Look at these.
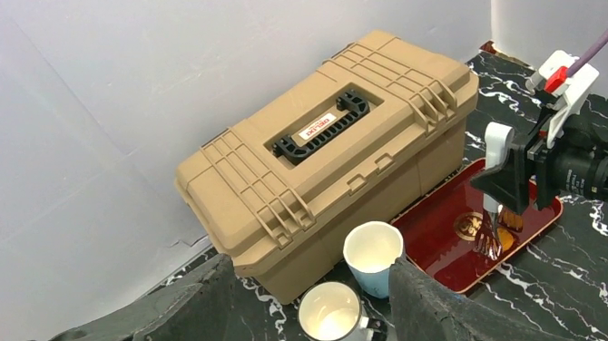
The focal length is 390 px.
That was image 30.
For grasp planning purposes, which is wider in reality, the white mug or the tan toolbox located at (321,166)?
tan toolbox

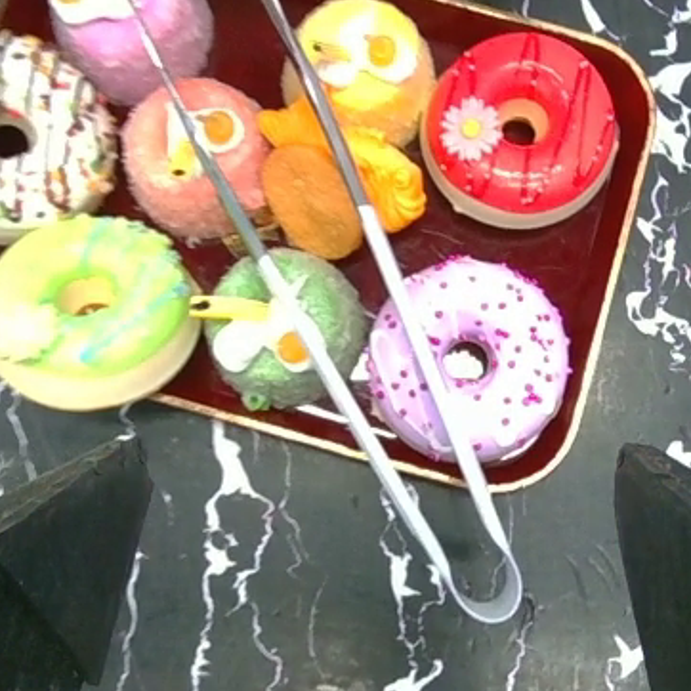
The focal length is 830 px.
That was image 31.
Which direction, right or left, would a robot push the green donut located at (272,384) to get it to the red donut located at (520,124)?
right

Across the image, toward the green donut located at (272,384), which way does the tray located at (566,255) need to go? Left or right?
left

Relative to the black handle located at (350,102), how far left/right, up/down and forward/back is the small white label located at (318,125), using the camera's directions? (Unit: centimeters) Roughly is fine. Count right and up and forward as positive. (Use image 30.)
-5, -3, 1

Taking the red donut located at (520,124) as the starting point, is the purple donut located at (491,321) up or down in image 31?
down

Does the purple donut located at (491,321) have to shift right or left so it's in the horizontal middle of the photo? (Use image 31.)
left

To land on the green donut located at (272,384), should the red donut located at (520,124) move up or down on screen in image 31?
down

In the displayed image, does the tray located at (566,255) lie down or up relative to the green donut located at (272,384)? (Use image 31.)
up

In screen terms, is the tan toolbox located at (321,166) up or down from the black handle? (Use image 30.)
down

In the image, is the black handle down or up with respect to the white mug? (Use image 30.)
up

